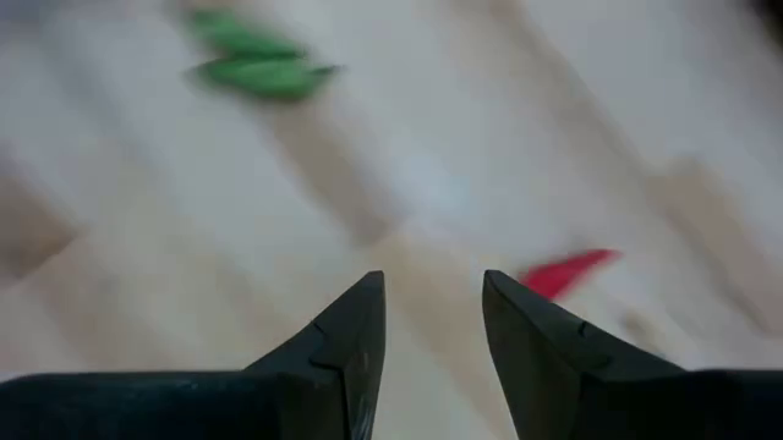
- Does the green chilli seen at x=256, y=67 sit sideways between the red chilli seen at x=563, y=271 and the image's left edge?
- yes
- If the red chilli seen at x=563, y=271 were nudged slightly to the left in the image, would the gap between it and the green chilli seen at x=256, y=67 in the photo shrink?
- yes
